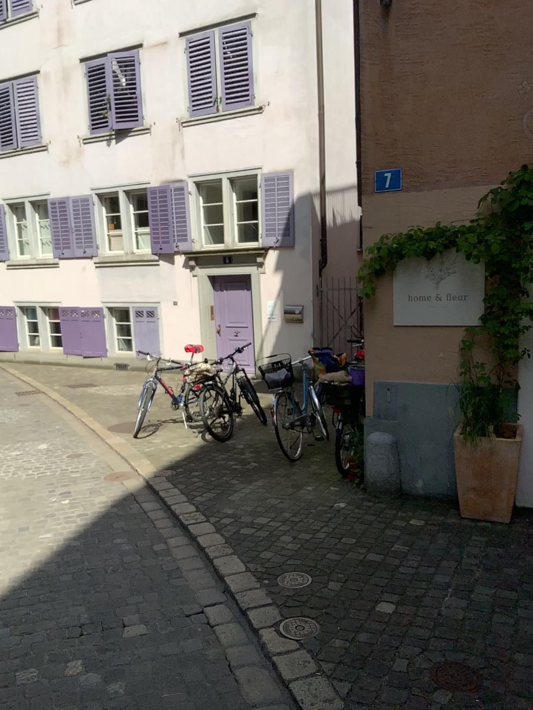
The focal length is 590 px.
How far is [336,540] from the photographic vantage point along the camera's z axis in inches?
149

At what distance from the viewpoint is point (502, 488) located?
4.09m

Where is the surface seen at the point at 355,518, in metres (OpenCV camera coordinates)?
(0.62, 1.17, 4.20)

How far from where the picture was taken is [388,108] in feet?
14.5

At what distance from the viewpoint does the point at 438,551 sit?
11.8 feet

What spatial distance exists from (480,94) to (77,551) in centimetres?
412

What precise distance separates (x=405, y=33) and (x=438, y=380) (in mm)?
2552

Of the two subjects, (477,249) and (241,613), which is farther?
(477,249)

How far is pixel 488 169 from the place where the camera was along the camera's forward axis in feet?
13.7

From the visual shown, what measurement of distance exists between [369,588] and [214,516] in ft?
5.01

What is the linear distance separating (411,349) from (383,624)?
2.33 meters

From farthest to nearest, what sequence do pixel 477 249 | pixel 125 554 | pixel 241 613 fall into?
pixel 477 249 > pixel 125 554 > pixel 241 613

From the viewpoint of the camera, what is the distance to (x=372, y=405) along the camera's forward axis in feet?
15.9

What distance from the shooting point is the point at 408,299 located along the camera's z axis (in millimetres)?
4547

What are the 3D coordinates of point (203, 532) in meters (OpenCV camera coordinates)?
(-0.44, 1.23, 4.06)

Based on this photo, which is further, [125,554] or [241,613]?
[125,554]

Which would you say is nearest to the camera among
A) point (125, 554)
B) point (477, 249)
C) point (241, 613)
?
point (241, 613)

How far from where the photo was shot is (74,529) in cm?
422

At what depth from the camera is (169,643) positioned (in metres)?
2.76

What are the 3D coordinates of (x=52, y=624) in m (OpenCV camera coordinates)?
(-1.07, 1.35, 2.96)

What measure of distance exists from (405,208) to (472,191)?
1.57 ft

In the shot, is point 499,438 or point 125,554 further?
point 499,438

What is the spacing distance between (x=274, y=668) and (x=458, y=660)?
2.51 feet
